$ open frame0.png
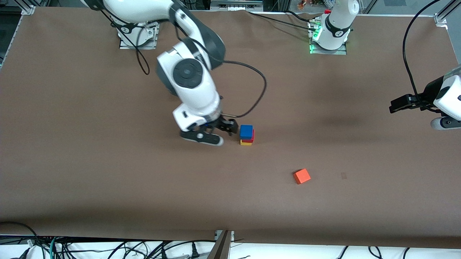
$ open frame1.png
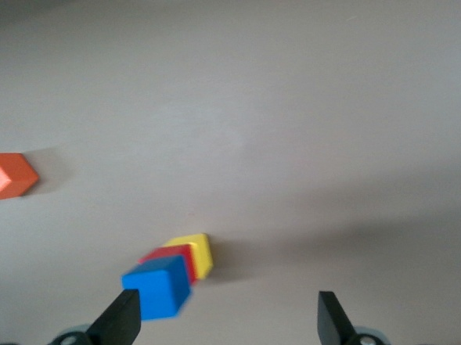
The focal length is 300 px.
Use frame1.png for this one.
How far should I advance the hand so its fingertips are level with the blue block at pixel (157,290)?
113 mm.
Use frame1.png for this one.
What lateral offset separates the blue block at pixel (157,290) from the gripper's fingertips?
76 mm to the left.
